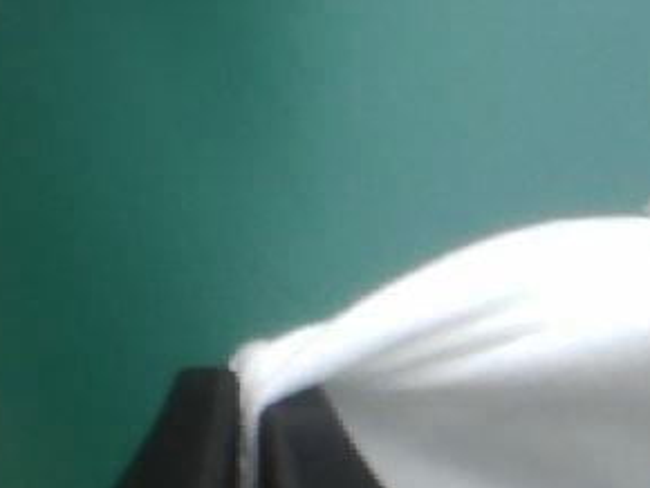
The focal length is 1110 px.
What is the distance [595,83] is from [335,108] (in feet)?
0.409

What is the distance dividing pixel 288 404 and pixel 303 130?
0.452 m

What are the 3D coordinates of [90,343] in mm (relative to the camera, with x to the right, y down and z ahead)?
(-110, 47, 518)

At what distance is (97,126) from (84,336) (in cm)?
12.2

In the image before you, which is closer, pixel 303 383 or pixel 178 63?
pixel 303 383

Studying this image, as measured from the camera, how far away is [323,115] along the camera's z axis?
1.819ft

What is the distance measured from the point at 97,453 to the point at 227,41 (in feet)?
0.754

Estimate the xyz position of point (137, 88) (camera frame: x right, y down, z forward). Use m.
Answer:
(-0.101, -0.084, 0.587)

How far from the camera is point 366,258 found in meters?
0.512

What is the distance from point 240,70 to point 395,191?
0.116 meters

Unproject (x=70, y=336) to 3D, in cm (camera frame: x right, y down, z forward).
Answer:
(-12.0, 4.4, 52.1)

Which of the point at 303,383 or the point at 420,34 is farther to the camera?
the point at 420,34

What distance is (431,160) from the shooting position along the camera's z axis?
530mm

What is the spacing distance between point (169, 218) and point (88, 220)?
43mm

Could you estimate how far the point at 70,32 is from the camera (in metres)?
0.617

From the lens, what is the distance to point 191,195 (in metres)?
0.547

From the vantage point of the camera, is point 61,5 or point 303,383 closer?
point 303,383

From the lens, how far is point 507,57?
1.803ft

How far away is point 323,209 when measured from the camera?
52.8cm

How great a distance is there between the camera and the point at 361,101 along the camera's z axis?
55.4 centimetres

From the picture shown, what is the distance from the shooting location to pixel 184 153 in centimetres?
56.0
